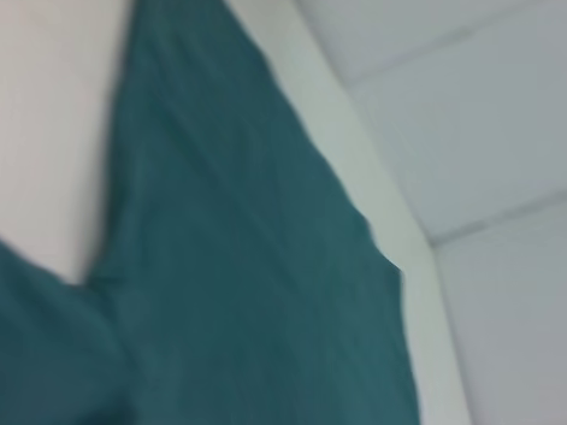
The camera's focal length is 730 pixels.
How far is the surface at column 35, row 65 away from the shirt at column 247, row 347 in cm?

19.9 cm

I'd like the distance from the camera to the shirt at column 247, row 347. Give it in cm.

44.3 cm

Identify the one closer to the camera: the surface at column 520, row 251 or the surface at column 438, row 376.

The surface at column 438, row 376

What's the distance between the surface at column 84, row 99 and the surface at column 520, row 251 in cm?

97.0 cm

